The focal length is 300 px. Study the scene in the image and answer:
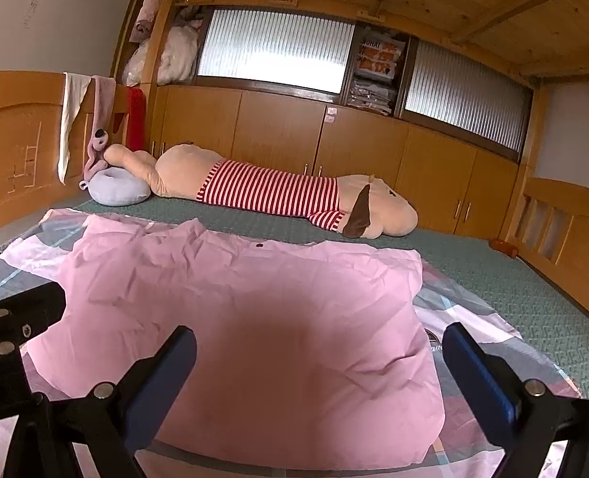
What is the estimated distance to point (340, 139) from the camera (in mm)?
1224

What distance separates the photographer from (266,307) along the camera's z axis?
334mm

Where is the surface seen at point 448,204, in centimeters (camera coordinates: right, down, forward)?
(73.7, -16.7, 127.6)

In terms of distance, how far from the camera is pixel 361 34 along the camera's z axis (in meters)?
1.12

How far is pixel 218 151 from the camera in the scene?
4.180 ft

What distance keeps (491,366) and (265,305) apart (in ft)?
0.94

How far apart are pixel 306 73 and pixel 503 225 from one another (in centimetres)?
126.1

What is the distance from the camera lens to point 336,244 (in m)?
0.42

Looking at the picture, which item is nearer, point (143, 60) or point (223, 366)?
point (223, 366)

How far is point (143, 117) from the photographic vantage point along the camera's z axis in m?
1.16

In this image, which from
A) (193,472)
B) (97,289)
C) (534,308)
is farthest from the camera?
(534,308)

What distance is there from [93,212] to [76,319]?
696 mm

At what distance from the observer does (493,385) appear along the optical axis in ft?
0.21

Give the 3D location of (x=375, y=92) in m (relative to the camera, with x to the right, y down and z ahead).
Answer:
(0.408, -0.771, 1.371)

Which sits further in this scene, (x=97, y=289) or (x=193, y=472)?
(x=97, y=289)

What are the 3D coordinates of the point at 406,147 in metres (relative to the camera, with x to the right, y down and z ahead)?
(0.495, -0.413, 1.212)

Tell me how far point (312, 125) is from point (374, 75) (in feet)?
1.68

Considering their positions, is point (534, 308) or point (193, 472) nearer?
point (193, 472)

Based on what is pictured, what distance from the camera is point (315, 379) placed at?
26.5 cm

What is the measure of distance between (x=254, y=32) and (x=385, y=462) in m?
1.54

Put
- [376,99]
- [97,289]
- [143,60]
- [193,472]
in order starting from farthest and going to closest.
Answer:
[376,99] > [143,60] > [97,289] > [193,472]

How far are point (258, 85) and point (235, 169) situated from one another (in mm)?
471

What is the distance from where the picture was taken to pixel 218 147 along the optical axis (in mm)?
1267
